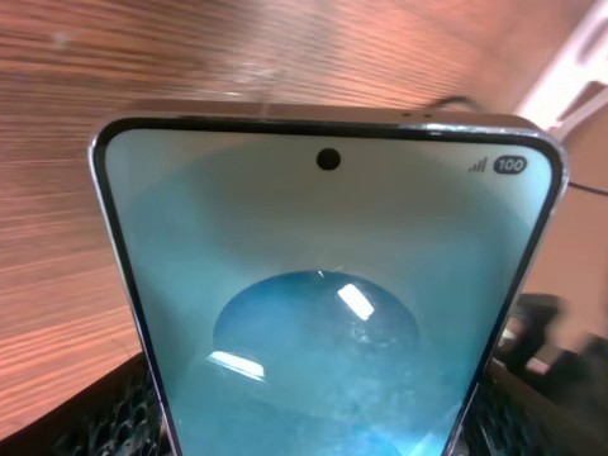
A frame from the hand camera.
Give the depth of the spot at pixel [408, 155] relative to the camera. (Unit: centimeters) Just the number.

6.1

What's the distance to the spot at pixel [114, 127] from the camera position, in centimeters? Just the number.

6.1

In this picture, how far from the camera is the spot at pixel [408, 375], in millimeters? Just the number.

86

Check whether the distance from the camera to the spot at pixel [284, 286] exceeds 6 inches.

No.

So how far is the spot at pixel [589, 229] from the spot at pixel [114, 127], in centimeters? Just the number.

86.4

